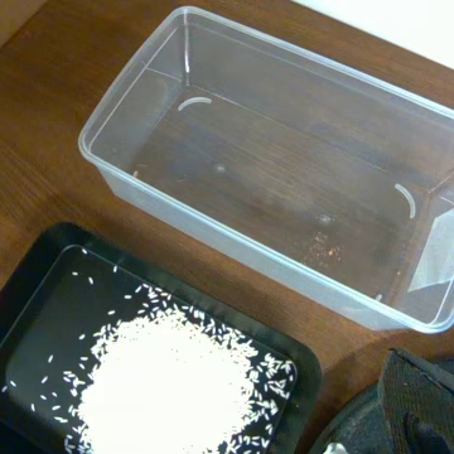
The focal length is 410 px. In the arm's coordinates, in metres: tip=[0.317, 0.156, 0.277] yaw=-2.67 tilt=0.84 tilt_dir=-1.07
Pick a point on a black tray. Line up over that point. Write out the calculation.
Black tray: pixel (51, 307)
Going straight down, the gripper lands at: (192, 388)
Gap right in the picture ≈ -0.134 m
Gap up in the picture ≈ 0.071 m
Picture right, in the arm's axes = (cos(yaw), sin(yaw)) = (cos(-2.67), sin(-2.67)) = (-0.891, -0.454)
Picture up, in the arm's axes = (-sin(yaw), cos(yaw)) = (0.454, -0.891)
Move = gap right * picture right + gap up * picture up = -0.134 * (-0.891, -0.454) + 0.071 * (0.454, -0.891) = (0.152, -0.002) m
New position = tip + move = (0.317, 0.156) + (0.152, -0.002) = (0.469, 0.154) m
Length of the move = sqrt(0.152^2 + (-0.002)^2) = 0.152 m
Lined up before the move (within 0.02 m)? 0.152 >= 0.02, so no
